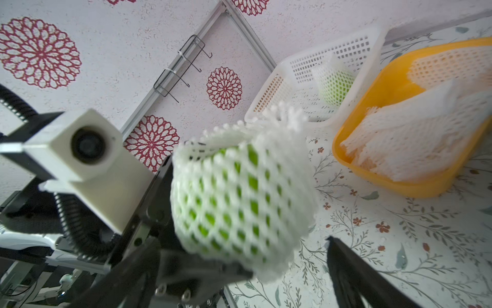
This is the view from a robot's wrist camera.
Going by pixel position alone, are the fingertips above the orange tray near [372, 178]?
no
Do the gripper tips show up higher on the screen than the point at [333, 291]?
yes
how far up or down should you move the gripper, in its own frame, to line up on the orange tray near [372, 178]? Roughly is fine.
down: 7 cm
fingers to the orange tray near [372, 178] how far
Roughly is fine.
roughly 26 cm
